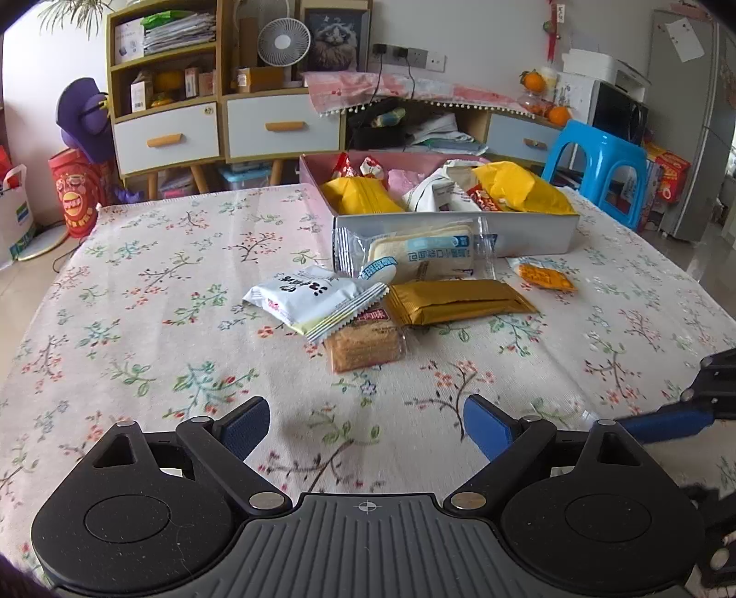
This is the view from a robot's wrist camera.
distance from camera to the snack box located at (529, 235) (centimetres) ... 28.7
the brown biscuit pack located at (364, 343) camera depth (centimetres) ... 18.2
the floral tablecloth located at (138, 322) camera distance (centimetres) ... 20.7
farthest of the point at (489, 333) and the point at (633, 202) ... point at (633, 202)
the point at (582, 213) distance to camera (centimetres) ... 45.2
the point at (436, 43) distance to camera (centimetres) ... 105.7
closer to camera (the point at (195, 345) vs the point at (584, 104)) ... point at (195, 345)
